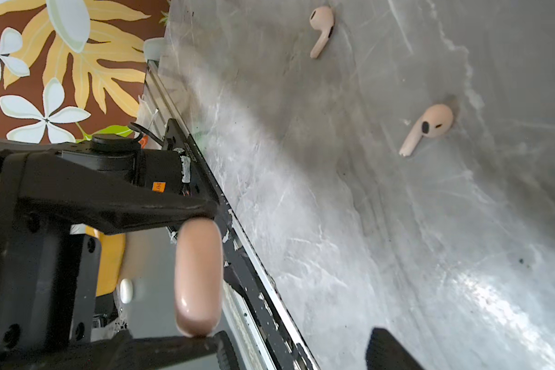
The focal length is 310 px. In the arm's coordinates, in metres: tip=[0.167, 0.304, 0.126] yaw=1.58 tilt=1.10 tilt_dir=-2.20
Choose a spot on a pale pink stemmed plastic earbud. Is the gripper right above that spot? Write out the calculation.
Pale pink stemmed plastic earbud: at (435, 123)
Where the gripper would land: (442, 291)
Offset right in the picture ≈ 0.008 m, after correcting for the viewing angle (in raw pixels, the point is left of the landing spot)
Offset up in the picture ≈ 0.078 m
Picture right, in the arm's axes = (cos(yaw), sin(yaw)) = (cos(1.58), sin(1.58)) = (-0.009, 1.000)
Picture up, in the arm's axes = (-sin(yaw), cos(yaw)) = (-1.000, -0.009)
Move = offset right * picture right + offset up * picture up = 0.008 * (-0.009, 1.000) + 0.078 * (-1.000, -0.009) = (-0.078, 0.007) m
Goal = tip + move = (0.167, 0.304) + (-0.078, 0.007) = (0.089, 0.311) m
Length of the move = sqrt((-0.078)^2 + 0.007^2) = 0.078 m
Lined up (within 0.02 m)? 0.078 >= 0.02, so no
